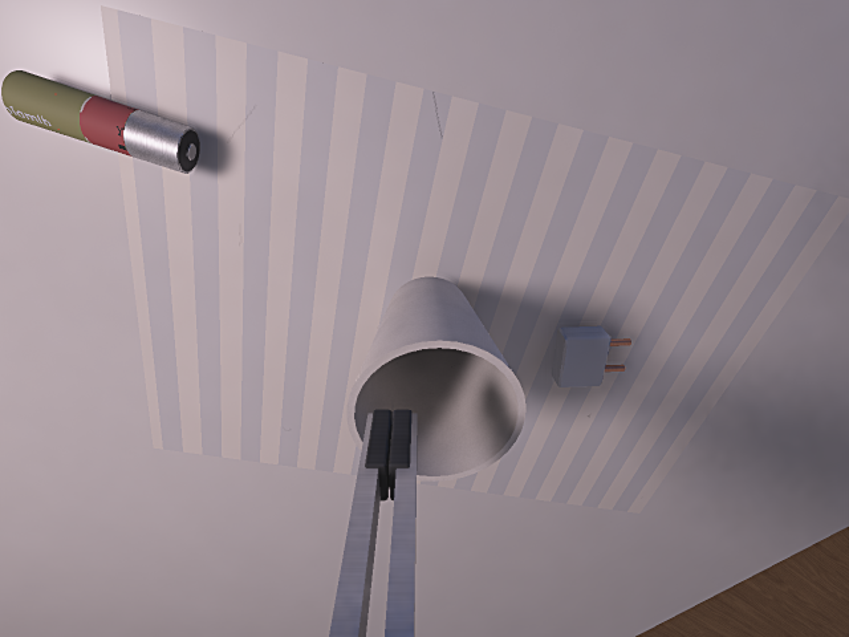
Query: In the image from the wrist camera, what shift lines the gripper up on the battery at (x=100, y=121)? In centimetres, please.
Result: left 12.8 cm, up 9.6 cm
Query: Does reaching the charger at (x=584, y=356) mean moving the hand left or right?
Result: right
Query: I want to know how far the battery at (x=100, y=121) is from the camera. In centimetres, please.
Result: 16.7 cm
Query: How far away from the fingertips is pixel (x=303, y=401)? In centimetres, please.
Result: 14.1 cm
